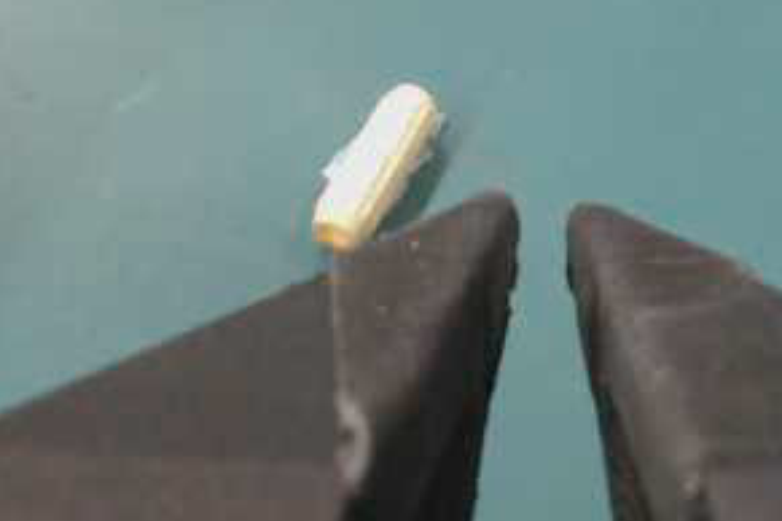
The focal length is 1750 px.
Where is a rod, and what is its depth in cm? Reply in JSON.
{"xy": [374, 165], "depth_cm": 23.4}
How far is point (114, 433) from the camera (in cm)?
9.2
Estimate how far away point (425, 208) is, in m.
0.237
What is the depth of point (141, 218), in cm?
22.8
